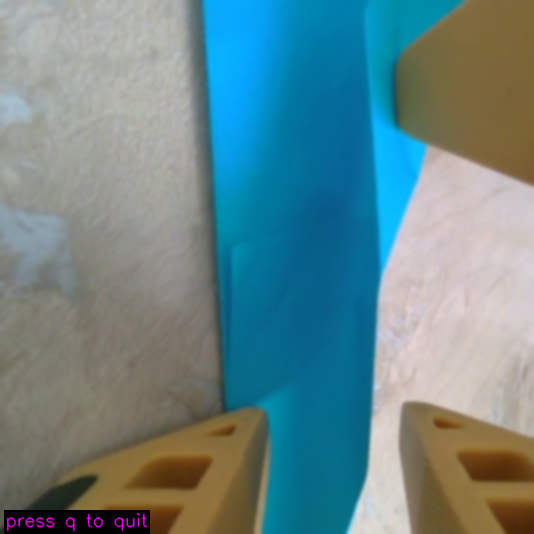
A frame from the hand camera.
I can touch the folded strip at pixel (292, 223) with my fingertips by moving 0.008 m to the left, 0.038 m up and 0.020 m forward.
